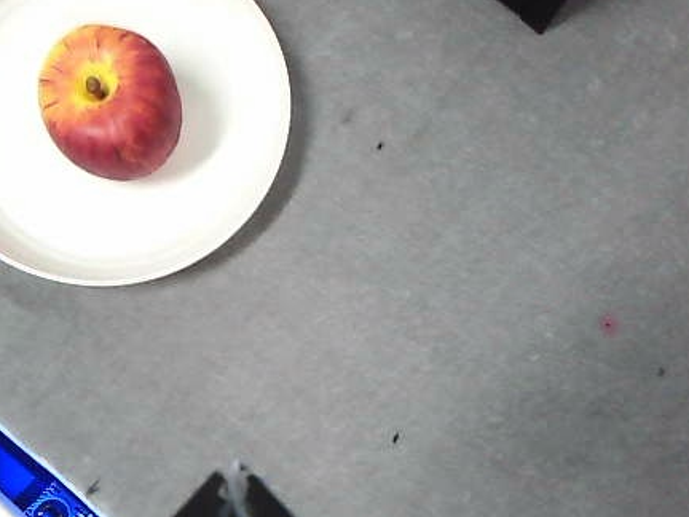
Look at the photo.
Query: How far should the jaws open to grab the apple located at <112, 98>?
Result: 69 millimeters
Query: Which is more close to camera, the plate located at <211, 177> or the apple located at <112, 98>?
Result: the apple
